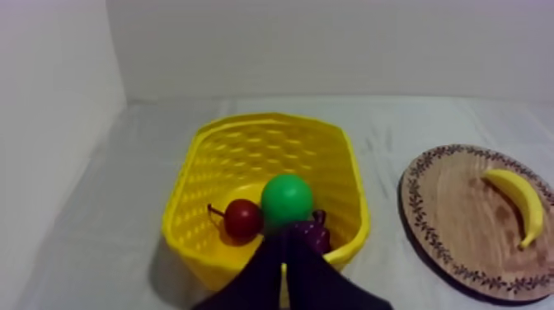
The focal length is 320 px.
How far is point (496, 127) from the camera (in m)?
0.591
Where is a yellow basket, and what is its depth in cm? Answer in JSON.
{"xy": [249, 147], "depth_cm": 44.0}
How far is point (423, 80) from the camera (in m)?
0.687
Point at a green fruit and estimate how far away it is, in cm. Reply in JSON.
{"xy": [287, 197], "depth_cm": 38.0}
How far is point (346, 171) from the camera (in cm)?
37.0
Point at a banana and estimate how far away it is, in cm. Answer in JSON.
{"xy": [510, 183], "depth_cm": 41.4}
